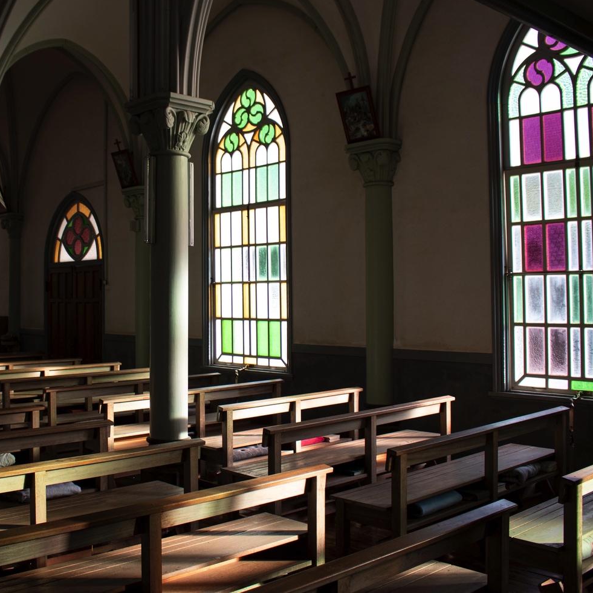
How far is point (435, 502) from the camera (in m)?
4.262
